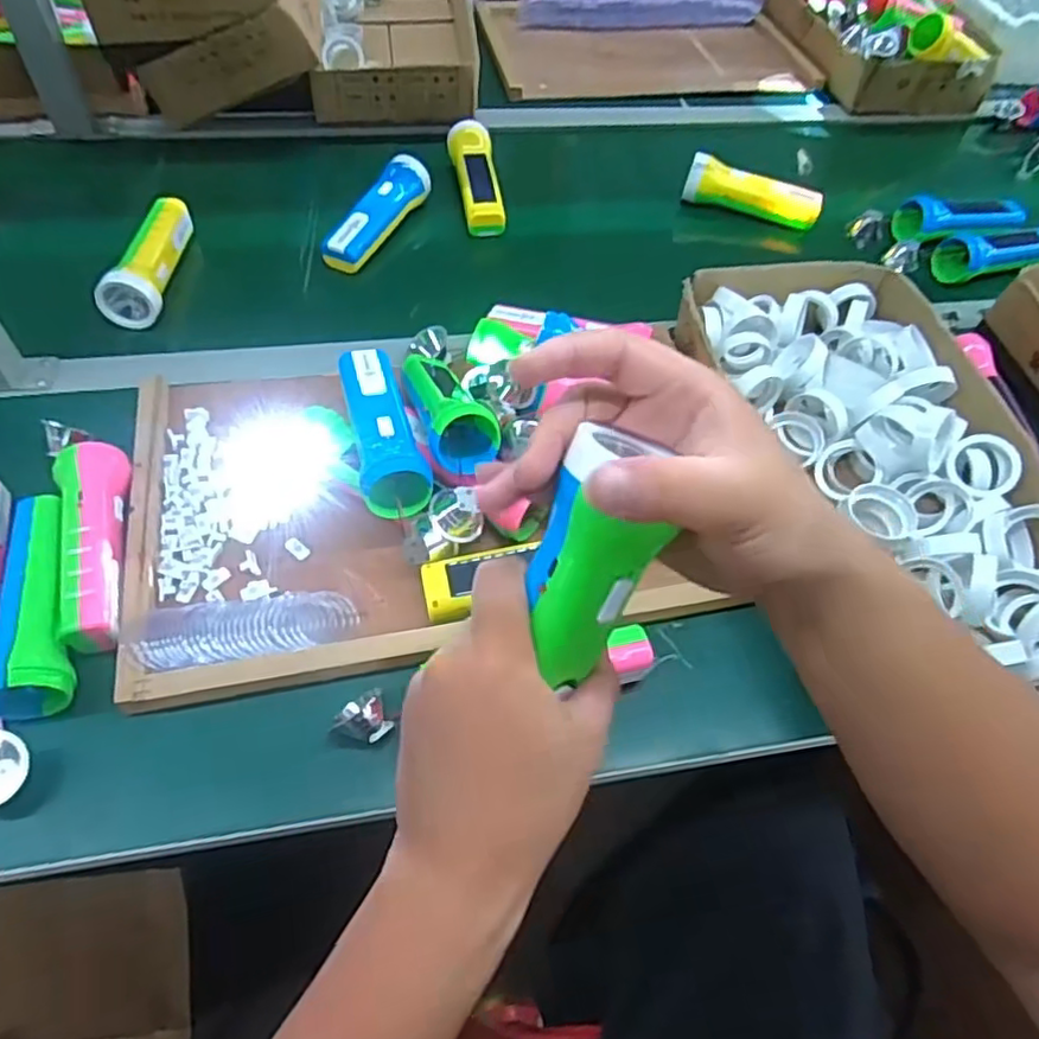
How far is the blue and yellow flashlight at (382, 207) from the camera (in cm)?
79.5
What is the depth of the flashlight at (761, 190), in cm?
85.9
